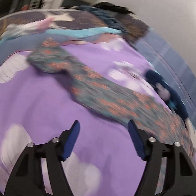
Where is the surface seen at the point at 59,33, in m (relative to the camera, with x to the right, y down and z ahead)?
(-0.130, -0.206, 0.228)

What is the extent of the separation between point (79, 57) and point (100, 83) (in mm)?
95

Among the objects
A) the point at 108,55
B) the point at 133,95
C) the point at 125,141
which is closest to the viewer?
the point at 125,141

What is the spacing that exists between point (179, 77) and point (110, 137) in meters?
1.09

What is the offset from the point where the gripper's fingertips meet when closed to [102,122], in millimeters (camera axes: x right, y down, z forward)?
(-1, 7, 29)

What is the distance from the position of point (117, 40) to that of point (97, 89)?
0.41 meters

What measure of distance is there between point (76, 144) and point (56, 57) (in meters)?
0.18

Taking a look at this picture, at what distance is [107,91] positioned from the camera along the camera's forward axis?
0.694ft

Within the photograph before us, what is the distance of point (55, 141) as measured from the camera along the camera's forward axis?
69mm

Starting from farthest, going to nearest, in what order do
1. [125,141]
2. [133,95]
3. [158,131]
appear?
1. [133,95]
2. [158,131]
3. [125,141]

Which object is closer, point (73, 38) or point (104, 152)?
point (104, 152)

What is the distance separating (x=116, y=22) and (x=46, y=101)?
98.1 cm

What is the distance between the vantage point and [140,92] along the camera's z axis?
0.932 feet

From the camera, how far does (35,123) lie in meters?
0.10

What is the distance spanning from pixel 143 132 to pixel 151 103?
20.9 cm

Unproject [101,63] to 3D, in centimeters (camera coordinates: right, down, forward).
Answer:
(1.1, -11.0, 28.0)

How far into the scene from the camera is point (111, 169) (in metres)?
0.11

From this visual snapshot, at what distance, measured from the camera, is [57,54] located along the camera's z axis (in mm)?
191

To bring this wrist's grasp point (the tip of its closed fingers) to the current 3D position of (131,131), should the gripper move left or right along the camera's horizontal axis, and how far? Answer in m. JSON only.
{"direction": "right", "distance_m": 0.028}

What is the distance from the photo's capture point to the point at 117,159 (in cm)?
12.5

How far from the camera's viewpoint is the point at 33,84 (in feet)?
0.42

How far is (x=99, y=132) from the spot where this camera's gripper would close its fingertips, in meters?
0.03

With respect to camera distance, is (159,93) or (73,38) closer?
(73,38)

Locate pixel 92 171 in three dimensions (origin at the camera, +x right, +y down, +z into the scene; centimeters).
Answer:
(-1.1, 10.5, 10.2)

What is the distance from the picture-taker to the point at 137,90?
0.907ft

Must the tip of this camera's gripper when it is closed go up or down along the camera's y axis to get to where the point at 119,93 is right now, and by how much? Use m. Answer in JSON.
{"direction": "up", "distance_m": 0.047}

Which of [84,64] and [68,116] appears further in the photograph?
[84,64]
